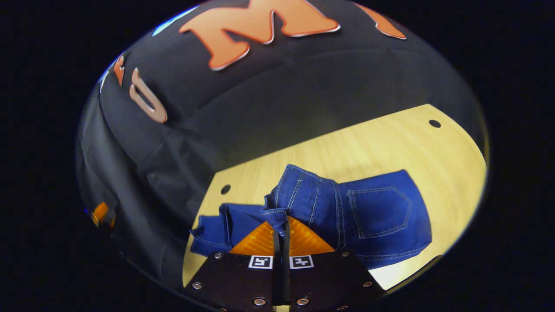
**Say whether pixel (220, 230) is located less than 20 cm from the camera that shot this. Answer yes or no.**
no

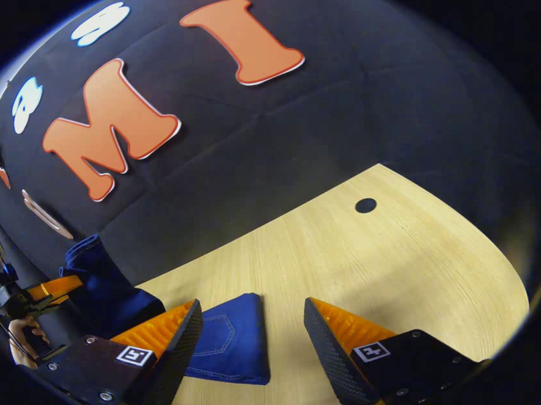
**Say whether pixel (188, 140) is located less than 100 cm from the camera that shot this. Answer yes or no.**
yes

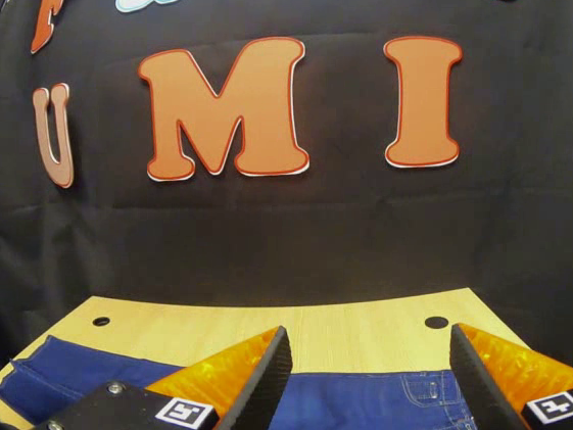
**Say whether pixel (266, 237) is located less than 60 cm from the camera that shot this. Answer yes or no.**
no

